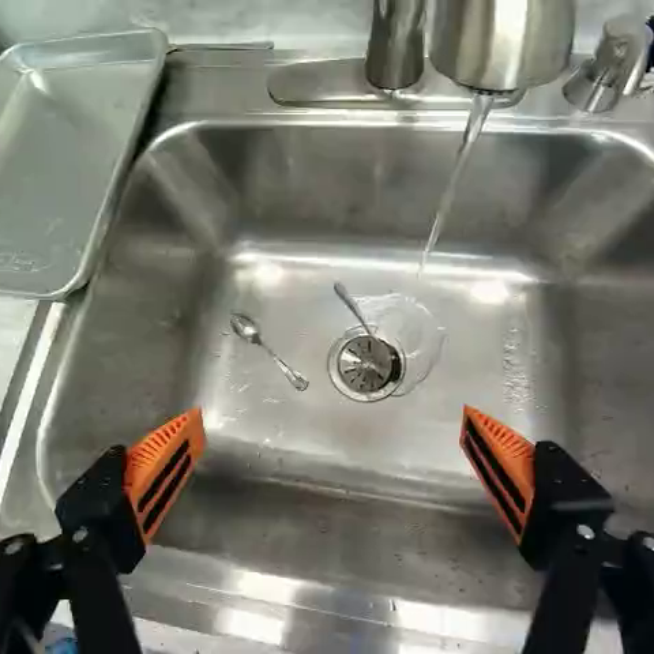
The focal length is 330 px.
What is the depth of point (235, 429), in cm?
46.3
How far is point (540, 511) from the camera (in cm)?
11.2
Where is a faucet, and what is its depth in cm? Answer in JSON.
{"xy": [495, 47], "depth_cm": 11.1}
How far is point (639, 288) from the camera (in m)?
0.308
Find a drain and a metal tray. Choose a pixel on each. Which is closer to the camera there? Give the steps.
Drain: pixel (367, 367), depth: about 48.0 cm
Metal tray: pixel (12, 211), depth: about 33.1 cm
Comparison: 33.1 < 48.0
Answer: metal tray
